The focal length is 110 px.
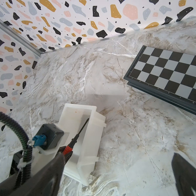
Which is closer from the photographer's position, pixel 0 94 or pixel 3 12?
pixel 3 12

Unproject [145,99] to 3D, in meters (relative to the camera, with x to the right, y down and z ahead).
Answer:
(0.140, 0.005, 0.304)

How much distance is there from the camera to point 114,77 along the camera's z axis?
0.402m

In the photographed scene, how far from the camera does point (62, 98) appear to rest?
52.1 cm

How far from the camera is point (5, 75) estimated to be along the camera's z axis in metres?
0.748

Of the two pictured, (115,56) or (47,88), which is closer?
(115,56)

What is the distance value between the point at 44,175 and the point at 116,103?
11.58 inches

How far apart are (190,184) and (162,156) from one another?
0.208 m

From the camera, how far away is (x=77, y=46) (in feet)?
2.048

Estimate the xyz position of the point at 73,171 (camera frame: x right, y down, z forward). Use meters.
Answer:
(-0.062, 0.182, 0.310)

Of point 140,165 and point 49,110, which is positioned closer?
point 140,165

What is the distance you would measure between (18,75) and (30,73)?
7.2 centimetres

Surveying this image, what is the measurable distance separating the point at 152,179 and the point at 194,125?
0.151m

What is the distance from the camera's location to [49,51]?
2.686 ft

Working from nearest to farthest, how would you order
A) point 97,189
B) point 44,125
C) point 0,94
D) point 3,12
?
1. point 44,125
2. point 97,189
3. point 3,12
4. point 0,94

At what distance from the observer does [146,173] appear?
24.1cm

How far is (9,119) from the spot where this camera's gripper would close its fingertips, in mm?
152

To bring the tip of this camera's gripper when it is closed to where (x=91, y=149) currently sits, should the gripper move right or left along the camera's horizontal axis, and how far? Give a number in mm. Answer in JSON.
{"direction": "left", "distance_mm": 31}

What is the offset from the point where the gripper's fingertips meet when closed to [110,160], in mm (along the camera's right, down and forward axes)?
(19, 109, 209)

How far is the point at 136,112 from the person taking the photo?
0.306m

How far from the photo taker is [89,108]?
307mm

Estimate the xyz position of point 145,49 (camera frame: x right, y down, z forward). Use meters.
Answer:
(0.151, -0.144, 0.324)

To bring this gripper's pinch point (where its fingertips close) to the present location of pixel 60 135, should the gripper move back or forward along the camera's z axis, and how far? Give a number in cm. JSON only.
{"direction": "forward", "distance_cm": 11.3}

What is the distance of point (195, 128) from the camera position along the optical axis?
21.3 centimetres

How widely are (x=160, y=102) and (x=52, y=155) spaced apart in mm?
271

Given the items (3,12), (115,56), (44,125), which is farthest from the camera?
(3,12)

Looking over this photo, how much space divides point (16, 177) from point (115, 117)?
237 millimetres
